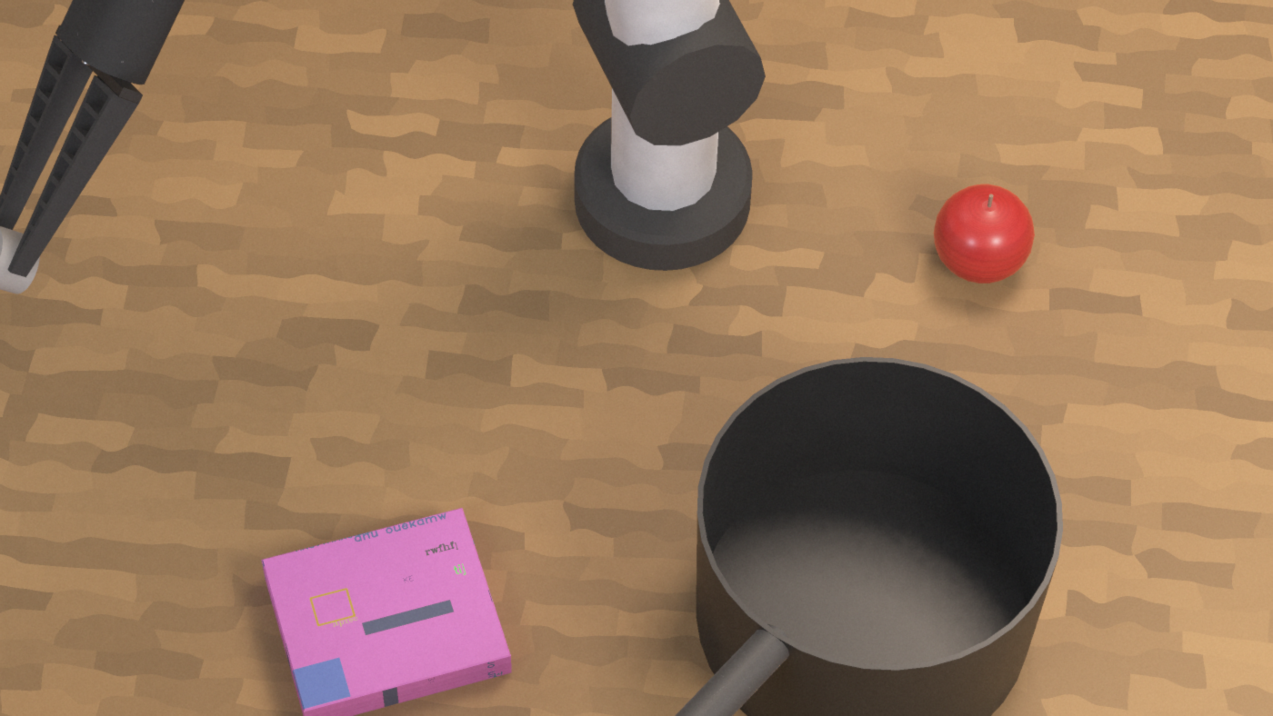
<question>is the camera less than 8ft away from the box at (386, 616)
Reply YES or NO.</question>
<answer>YES</answer>
<question>For this image, determine the depth of pixel (919, 520).</question>
<answer>5.5ft</answer>
<question>Judging from the image, how far is pixel (486, 602) from pixel (692, 81)?</question>
<answer>1.1ft</answer>
<question>Where along the depth axis is the pot at (871, 546), counting from the camera?</question>
<answer>5.5ft</answer>
